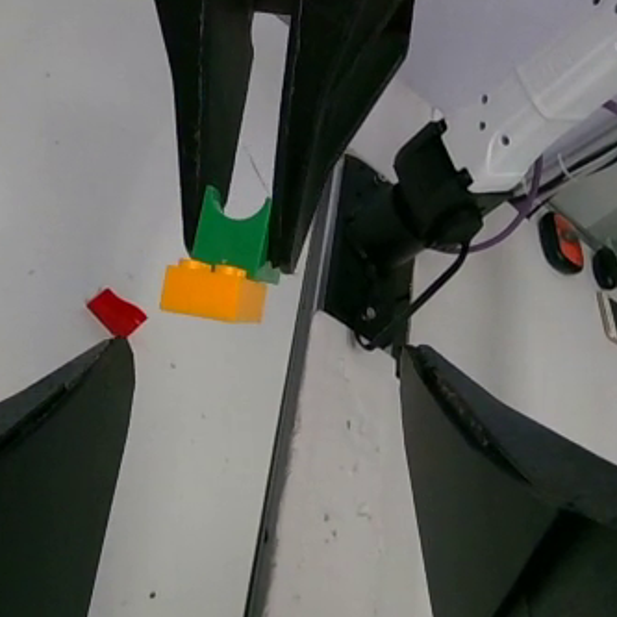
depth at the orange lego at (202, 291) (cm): 14.8
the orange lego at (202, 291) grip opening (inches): 0.4
